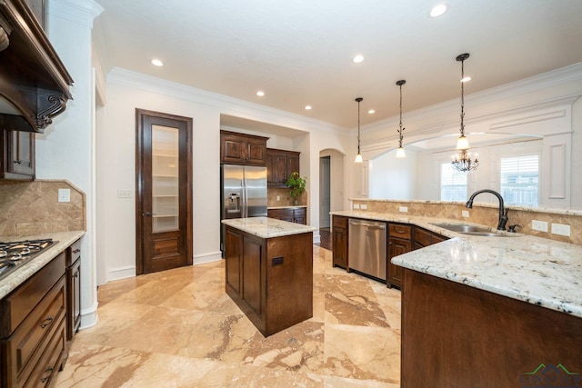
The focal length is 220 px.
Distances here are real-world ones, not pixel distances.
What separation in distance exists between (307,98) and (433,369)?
158 inches

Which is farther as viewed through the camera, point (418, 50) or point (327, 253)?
point (327, 253)

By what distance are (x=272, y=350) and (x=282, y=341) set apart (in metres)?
0.13

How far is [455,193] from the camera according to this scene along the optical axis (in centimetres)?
687

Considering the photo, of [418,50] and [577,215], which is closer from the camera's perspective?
[577,215]

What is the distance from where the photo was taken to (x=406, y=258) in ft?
3.74

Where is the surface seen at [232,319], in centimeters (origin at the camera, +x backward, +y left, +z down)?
(-214, 58, 123)

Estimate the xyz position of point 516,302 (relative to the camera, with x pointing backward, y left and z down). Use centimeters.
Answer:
(-79, -82, 39)

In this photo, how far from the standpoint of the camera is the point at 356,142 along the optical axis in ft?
19.5

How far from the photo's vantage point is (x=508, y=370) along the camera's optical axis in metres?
0.80

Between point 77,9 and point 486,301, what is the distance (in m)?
3.49

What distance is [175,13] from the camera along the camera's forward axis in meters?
2.09

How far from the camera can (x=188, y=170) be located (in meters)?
3.52

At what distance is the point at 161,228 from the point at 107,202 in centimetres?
76

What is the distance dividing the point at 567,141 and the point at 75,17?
5.91 m

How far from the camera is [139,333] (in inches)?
75.4

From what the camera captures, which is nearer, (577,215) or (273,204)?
(577,215)

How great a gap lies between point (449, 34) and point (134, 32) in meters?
3.40

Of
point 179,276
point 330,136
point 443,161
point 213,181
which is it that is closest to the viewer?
point 179,276

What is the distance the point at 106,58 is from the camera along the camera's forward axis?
2.72 meters

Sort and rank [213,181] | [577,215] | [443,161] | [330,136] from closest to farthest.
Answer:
[577,215]
[213,181]
[330,136]
[443,161]

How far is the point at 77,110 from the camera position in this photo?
75.7 inches

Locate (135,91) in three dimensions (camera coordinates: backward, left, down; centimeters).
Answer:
(-319, 226, -150)
